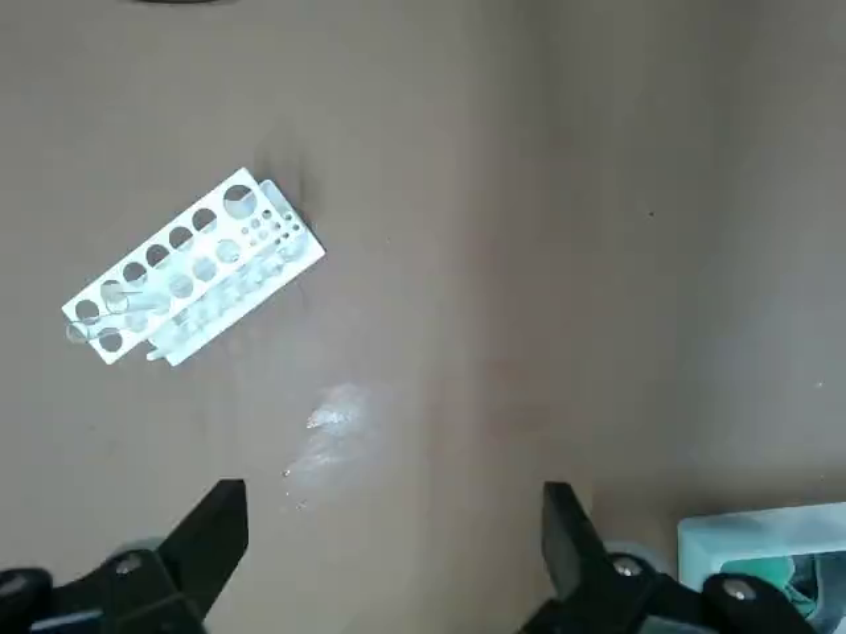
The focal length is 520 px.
lateral delta fingertips to the white perforated plastic rack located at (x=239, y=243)
In centimeters, please. No need to be exact.
left 17 cm

How far forward must the end effector still travel before its fingertips draw even with the white perforated plastic rack? In centimeters, please. No need to be exact.
about 33 cm

To point my fingers straight at the white perforated plastic rack, up or down in my image?
up

